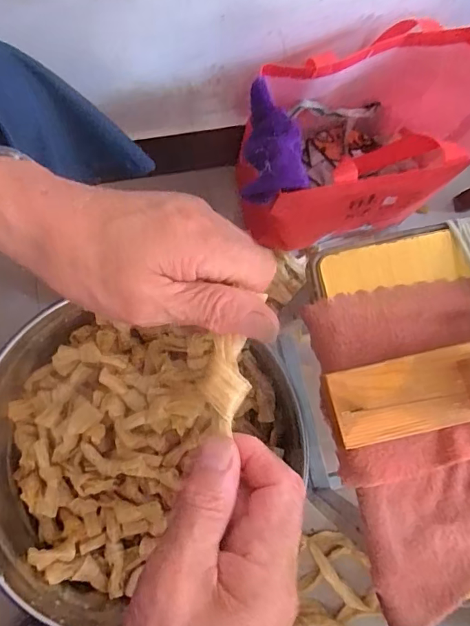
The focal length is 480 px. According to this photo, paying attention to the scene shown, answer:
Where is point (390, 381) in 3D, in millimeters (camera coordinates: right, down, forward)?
(95, 42, 301)

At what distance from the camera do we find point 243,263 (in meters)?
0.226

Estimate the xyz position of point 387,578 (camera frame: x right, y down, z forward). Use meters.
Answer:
(0.092, 0.162, 0.301)

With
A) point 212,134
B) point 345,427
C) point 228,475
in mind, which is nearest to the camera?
point 228,475

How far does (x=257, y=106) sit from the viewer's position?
1.723 ft

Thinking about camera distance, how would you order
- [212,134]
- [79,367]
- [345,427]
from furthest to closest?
[212,134] → [79,367] → [345,427]

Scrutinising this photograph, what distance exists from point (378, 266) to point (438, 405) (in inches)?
3.88

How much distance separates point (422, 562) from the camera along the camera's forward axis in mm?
301

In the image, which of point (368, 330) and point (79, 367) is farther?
point (79, 367)

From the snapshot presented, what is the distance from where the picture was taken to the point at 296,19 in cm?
52.1

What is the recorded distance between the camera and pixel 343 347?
0.323 meters

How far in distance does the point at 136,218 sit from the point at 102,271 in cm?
2.9

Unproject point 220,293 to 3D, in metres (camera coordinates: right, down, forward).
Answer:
(-0.007, -0.009, 0.225)

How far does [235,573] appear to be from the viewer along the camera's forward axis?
198 mm

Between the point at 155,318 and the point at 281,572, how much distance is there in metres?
0.119

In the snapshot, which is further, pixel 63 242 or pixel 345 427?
pixel 345 427

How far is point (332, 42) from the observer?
1.891 ft

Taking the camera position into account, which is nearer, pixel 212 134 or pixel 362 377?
pixel 362 377

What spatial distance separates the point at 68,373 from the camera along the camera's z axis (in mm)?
481

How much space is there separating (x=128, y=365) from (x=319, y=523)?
0.420m

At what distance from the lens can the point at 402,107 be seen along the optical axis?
68.7 cm

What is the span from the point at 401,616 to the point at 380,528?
0.165 ft

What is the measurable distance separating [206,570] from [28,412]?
348mm
